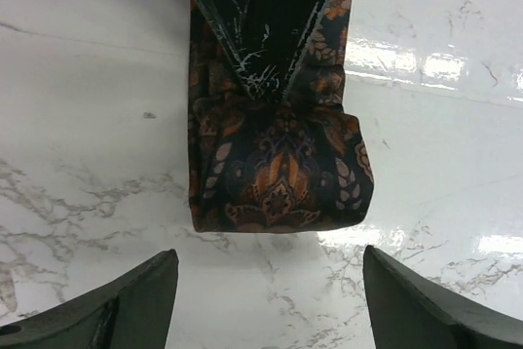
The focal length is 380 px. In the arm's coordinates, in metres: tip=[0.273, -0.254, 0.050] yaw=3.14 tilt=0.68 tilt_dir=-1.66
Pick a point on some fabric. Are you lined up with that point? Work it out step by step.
Fabric: pixel (278, 168)
Going straight down, the gripper lands at: (264, 232)
Gap right in the picture ≈ 0.001 m
Gap up in the picture ≈ 0.037 m
Picture right, in the arm's axes = (cos(yaw), sin(yaw)) = (cos(3.14), sin(3.14)) = (-1.000, 0.002)
Picture up, in the arm's axes = (-sin(yaw), cos(yaw)) = (-0.002, -1.000)
Move = gap right × picture right + gap up × picture up = 0.001 × (-1.000, 0.002) + 0.037 × (-0.002, -1.000) = (-0.001, -0.037) m
Goal = tip + move = (0.273, -0.254) + (-0.001, -0.037) = (0.272, -0.291) m
Length of the move = √((-0.001)² + (-0.037)²) = 0.037 m
Lined up (within 0.02 m)? 0.037 ≥ 0.02, so no
